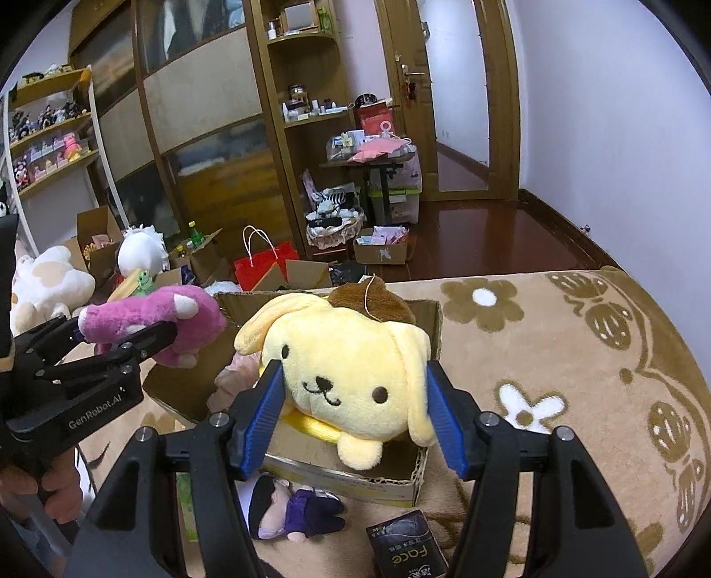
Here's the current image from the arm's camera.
| the surface at (464, 255) z distance from camera | 1.30 m. |
| the surface at (334, 137) z distance from camera | 1.14 m. |
| the surface at (293, 113) z distance from camera | 1.02 m. |
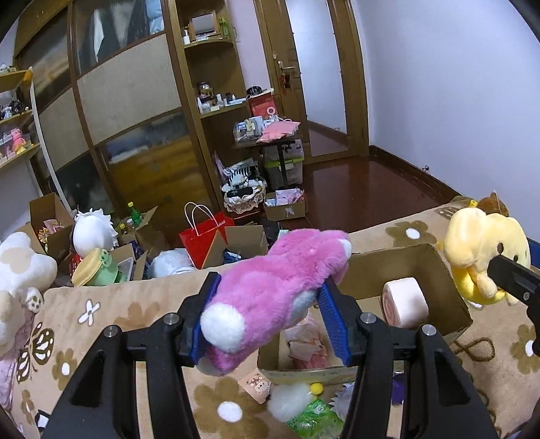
| the surface at (207, 45) z distance from camera | 0.89 m. |
| the surface at (110, 252) z distance from camera | 0.79 m. |
| the surface at (157, 164) z distance from camera | 1.21 m. |
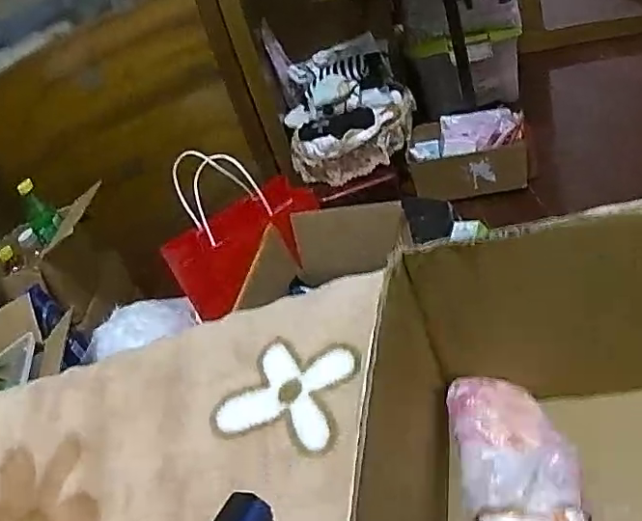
| the surface at (139, 107) z distance from camera | 1.30 m. |
| the surface at (27, 249) z distance from camera | 1.06 m. |
| the surface at (440, 37) z distance from camera | 1.37 m. |
